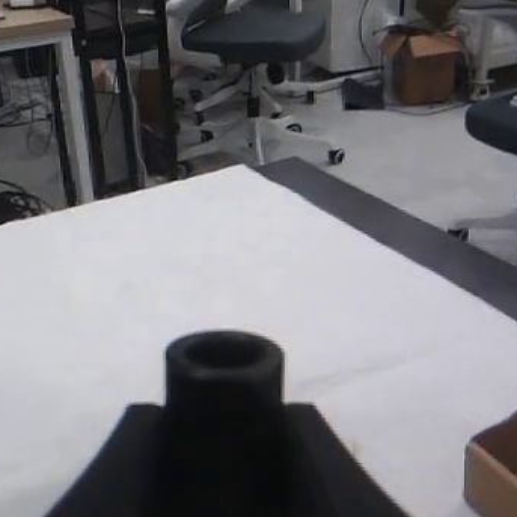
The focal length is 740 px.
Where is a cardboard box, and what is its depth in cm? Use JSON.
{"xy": [422, 59], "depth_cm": 333.7}
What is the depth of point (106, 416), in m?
0.51
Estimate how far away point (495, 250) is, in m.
2.24
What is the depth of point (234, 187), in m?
0.87
